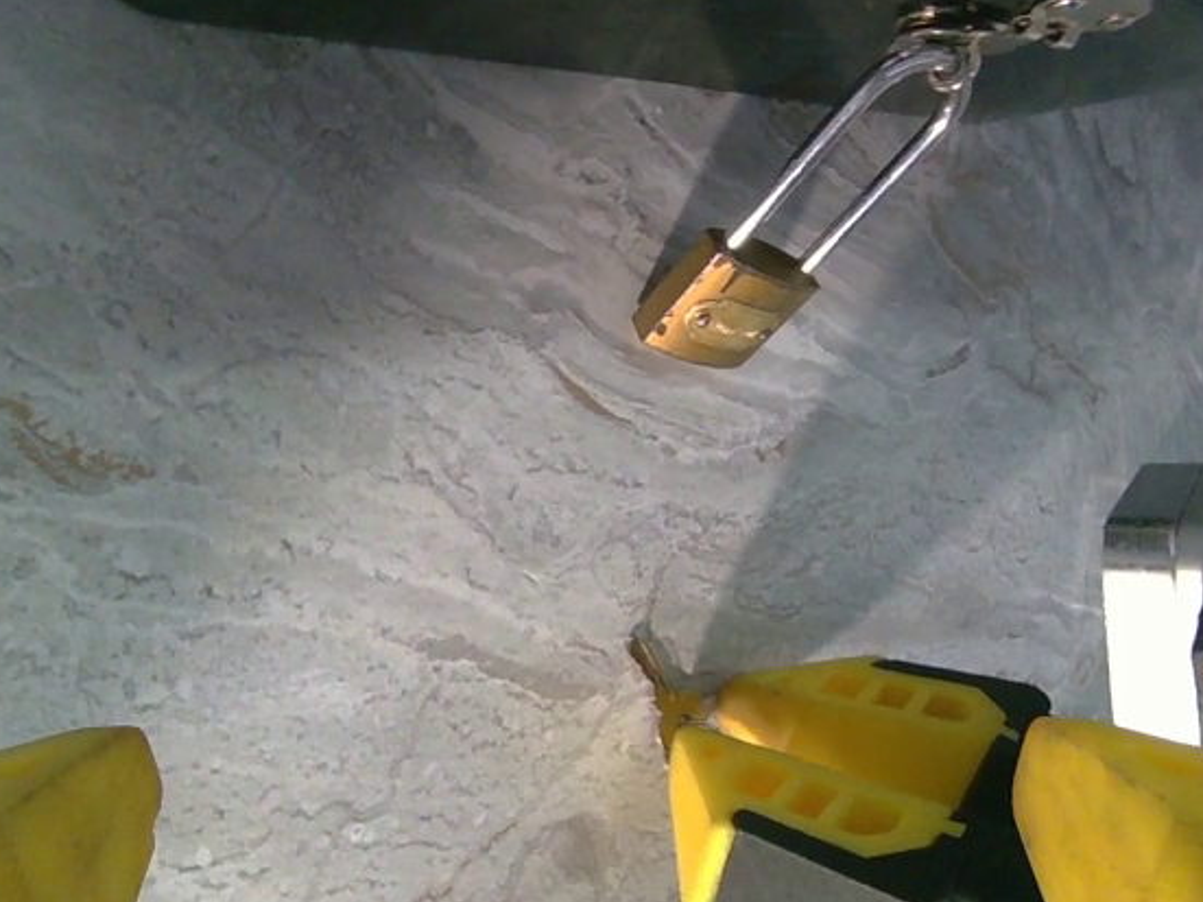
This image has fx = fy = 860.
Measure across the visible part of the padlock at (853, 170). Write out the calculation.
Real size ~ 7.4 cm
Edges: (669, 353), (975, 51)
Size in the image = sqrt((975 - 669)**2 + (353 - 51)**2) = 430 px
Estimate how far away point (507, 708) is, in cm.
17.5
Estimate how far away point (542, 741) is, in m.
0.18
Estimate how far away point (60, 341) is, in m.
0.12
